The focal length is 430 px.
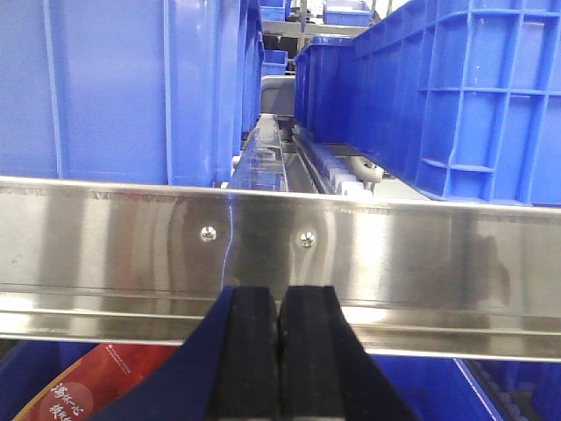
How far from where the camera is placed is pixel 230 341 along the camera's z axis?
0.09m

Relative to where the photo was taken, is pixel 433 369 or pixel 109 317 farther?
pixel 433 369

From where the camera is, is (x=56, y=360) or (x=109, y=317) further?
(x=56, y=360)

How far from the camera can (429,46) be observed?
12.84 inches

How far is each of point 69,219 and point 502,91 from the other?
28.1cm

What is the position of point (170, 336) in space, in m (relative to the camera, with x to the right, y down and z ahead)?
(-0.061, 0.088, 0.263)

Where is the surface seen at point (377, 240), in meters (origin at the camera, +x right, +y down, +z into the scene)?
(0.064, 0.030, 0.260)

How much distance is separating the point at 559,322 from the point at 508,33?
18.3 cm

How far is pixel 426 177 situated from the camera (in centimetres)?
30.2

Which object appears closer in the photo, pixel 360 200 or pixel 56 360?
pixel 360 200

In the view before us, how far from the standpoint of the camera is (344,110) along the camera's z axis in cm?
71.1

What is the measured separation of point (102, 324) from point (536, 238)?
27.5 cm

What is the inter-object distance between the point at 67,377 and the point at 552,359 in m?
0.72

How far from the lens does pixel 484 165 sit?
0.28 meters

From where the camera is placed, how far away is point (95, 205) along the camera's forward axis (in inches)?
10.03

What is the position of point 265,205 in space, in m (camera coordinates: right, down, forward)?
(-0.003, 0.008, 0.251)

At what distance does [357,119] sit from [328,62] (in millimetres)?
113

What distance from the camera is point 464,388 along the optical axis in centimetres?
76.8

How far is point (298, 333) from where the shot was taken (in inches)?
3.49

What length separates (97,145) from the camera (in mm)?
274

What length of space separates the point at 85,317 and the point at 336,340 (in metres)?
0.22
